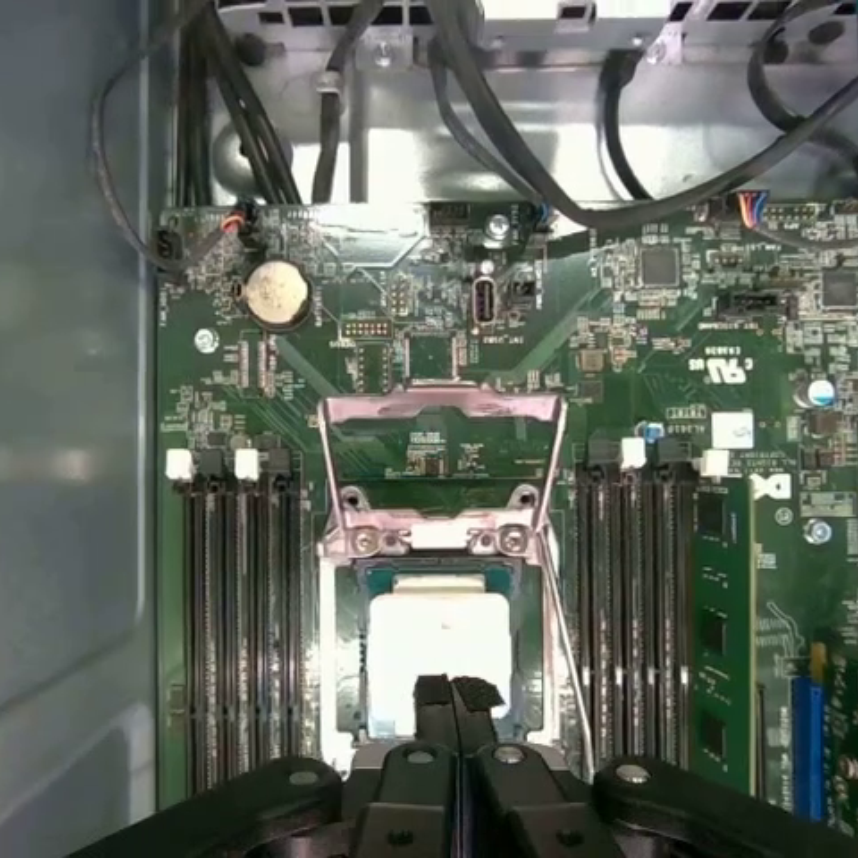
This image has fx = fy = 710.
Panning which way, right or left, would be a mistake if you want the wide green motherboard seen at 699,304 centred in the shot? Format: JSON
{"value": "left"}
A mislabeled point sits on the flat silvery-beige cpu seen at 440,633 although it was supposed to mark the round coin battery seen at 274,292. Is the mistake an offset to the left or right? Format: JSON
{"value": "right"}
If a cursor that belongs on the flat silvery-beige cpu seen at 440,633 sat on the round coin battery seen at 274,292 instead, which way would it be off, left or right? Format: JSON
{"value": "left"}
Which of the round coin battery seen at 274,292 or the flat silvery-beige cpu seen at 440,633 would a wiper moving downward from the image's top border reach sooner? Format: JSON
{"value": "the round coin battery"}
